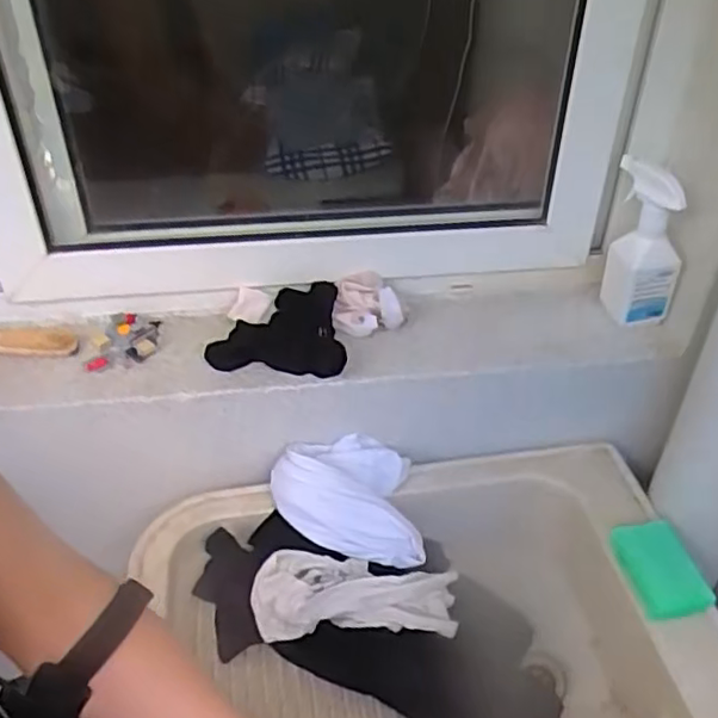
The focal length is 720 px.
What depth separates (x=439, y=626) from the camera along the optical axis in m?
0.754

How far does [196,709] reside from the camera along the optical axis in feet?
1.466

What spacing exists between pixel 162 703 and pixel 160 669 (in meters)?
0.019

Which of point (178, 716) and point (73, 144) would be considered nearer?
point (178, 716)

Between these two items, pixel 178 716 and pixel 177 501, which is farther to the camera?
pixel 177 501

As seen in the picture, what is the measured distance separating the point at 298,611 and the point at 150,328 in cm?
37.3

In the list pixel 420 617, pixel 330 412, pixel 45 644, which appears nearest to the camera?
pixel 45 644

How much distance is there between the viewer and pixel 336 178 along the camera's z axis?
2.009m

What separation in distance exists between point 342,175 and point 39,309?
4.274 feet

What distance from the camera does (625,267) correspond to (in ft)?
2.779

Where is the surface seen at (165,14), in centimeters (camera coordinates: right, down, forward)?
(-29.6, -52.6, 110.2)

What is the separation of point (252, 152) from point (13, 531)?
1.634m

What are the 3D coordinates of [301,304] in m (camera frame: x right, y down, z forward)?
(-0.069, -0.065, 0.862)

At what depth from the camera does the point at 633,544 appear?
0.757 meters

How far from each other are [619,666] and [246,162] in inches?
60.08

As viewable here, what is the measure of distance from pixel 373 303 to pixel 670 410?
0.379m

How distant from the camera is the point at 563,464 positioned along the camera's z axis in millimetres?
879

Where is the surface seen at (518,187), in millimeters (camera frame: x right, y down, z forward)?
(257, -276, 1164)

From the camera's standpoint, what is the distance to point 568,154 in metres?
0.830

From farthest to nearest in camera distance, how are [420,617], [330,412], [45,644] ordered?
[330,412]
[420,617]
[45,644]

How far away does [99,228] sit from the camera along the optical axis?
85.0 centimetres

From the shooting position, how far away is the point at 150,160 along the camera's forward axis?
49.47 inches
